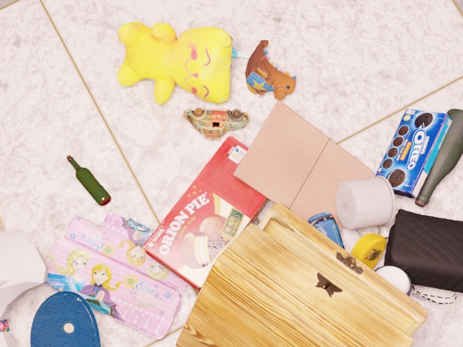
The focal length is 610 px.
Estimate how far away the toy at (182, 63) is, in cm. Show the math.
Opposite edges: (118, 69), (230, 69)
Physical span ≈ 18.9 cm
Span in the image = 230 − 118 = 112 px
Distance from the camera = focal length × physical span ÷ span in the image = 610 × 18.9 ÷ 112 = 102.9 cm
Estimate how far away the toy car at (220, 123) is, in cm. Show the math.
Opposite edges: (184, 117), (249, 119)
Physical span ≈ 11.0 cm
Span in the image = √((249 − 184)² + (119 − 117)²) = 65 px
Distance from the camera = focal length × physical span ÷ span in the image = 610 × 11.0 ÷ 65 = 103.2 cm
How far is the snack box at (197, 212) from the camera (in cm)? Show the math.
Opposite edges: (247, 147), (158, 261)
Physical span ≈ 23.6 cm
Span in the image = √((247 − 158)² + (261 − 147)²) = 145 px
Distance from the camera = focal length × physical span ÷ span in the image = 610 × 23.6 ÷ 145 = 99.3 cm
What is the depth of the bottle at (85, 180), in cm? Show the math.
Opposite edges: (67, 155), (107, 203)
Physical span ≈ 10.6 cm
Span in the image = √((107 − 67)² + (203 − 155)²) = 62 px
Distance from the camera = focal length × physical span ÷ span in the image = 610 × 10.6 ÷ 62 = 104.3 cm
